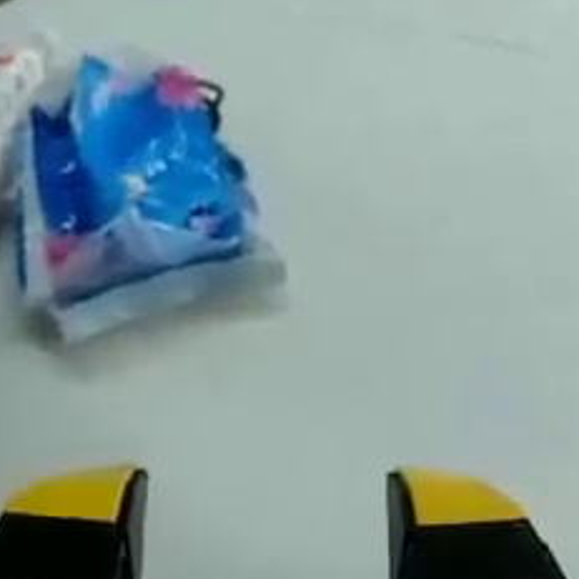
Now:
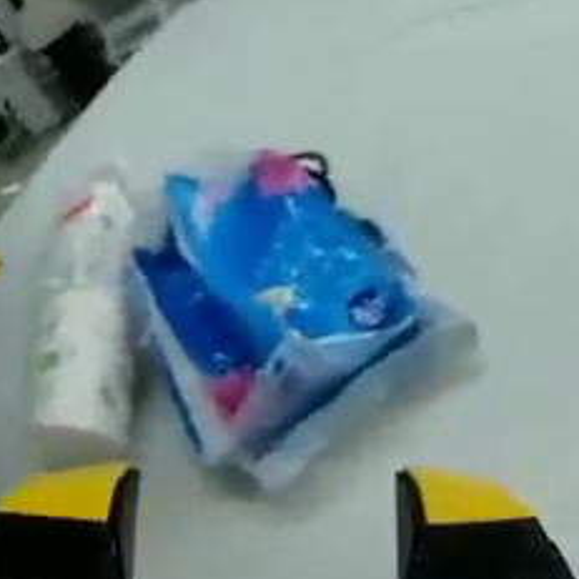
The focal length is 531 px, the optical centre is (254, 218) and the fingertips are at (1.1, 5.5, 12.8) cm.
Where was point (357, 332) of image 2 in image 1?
[185, 231]
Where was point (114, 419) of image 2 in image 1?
out of view
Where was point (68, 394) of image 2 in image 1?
out of view
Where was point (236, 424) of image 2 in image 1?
[58, 276]
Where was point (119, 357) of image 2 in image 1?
out of view
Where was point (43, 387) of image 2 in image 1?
out of view
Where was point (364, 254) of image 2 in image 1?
[221, 179]
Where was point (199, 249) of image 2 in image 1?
[87, 124]
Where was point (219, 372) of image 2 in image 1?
[62, 230]
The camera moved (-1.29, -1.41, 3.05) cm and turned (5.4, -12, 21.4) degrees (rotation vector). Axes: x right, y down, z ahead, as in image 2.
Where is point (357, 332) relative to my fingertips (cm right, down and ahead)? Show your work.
Match in image 1: (185, 231)
Lens distortion: small
With the camera's turn undone = (185, 231) rotated by (-5.4, 12, -21.4) degrees = (313, 284)
Disparity in y = 284 - 332 = -48 px
Pixels from centre = 284 - 218 = 66 px
Depth = (focal length * move down - pixels from centre * move ahead) / disparity = (531 * (-1.41) - 66 * 3.05) / (-48) = (-748.71 - 201.3) / (-48) = -950.01 / (-48) = 19.8 cm
Right of the camera ~ 4.0 cm
Down from the camera ~ 4.4 cm
Offset = (right, down, depth) - fingertips = (4.0, 4.4, 19.8) - (1.1, 5.5, 12.8) = (2.9, -1.1, 7.0) cm
Would closing now pinch that exact spot? no
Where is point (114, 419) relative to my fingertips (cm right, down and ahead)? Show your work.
Match in image 1: out of view, so can't triangulate
Depth ~ 22.6 cm
Right of the camera ~ -6.5 cm
Down from the camera ~ 9.3 cm
Offset = (right, down, depth) - fingertips = (-6.5, 9.3, 22.6) - (1.1, 5.5, 12.8) = (-7.6, 3.8, 9.8) cm
Would closing now pinch that exact spot? no
